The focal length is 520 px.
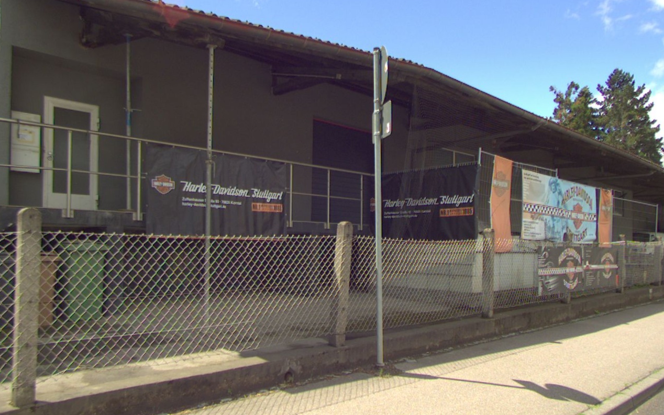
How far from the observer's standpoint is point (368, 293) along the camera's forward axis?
10.9m

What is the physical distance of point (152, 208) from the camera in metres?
7.67

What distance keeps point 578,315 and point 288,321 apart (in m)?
5.74

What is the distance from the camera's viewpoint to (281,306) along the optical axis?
871 cm

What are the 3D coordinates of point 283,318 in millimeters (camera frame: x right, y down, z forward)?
(-721, 1566, 7503)

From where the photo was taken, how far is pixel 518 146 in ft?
59.2

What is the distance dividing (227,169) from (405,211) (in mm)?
3676

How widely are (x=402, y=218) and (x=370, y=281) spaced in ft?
5.81

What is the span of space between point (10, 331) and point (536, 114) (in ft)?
36.6

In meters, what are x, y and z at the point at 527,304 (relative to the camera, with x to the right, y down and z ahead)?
(3.65, 1.77, 9.92)

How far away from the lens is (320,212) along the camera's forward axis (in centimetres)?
1299

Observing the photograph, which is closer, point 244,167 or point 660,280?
point 244,167

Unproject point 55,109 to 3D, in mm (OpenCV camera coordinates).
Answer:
(-5551, -1893, 10210)

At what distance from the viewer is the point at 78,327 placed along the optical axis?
246 inches

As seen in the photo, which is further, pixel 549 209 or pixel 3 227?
pixel 549 209

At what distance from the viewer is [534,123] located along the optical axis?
42.0ft

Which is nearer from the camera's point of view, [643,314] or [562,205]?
[643,314]

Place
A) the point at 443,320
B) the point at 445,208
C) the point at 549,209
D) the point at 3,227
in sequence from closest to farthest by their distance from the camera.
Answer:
1. the point at 3,227
2. the point at 443,320
3. the point at 445,208
4. the point at 549,209

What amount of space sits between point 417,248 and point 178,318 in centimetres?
508

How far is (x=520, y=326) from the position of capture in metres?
8.17

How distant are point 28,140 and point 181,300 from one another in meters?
3.59

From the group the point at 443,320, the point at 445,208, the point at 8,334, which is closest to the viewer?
the point at 8,334

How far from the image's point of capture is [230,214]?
28.4 feet
